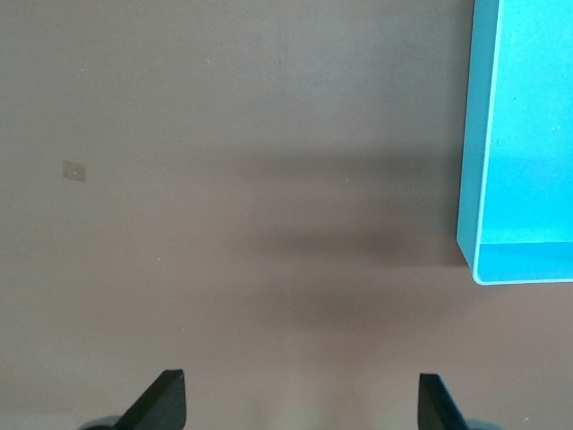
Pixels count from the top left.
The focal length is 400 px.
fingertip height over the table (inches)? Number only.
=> 14.8
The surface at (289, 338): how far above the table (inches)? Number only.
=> 0.0
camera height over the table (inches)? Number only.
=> 20.0
